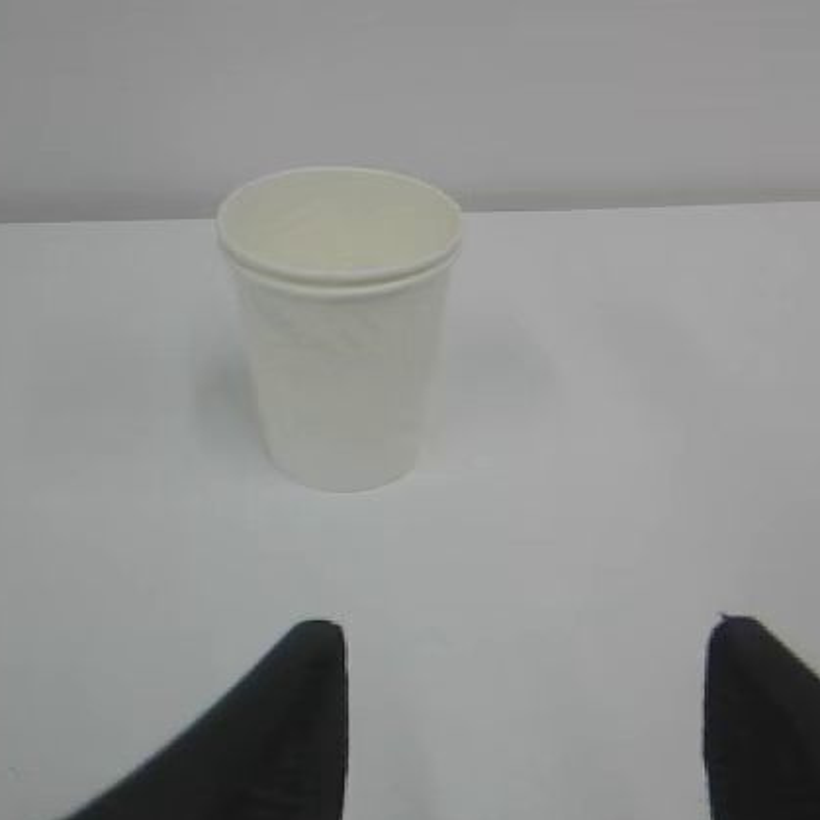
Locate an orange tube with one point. I don't see the orange tube anywhere in the frame.
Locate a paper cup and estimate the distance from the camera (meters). [343, 323], 0.27 m
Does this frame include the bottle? Nope
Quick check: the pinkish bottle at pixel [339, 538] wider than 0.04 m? I'd need a view that shows the pinkish bottle, and this one doesn't.
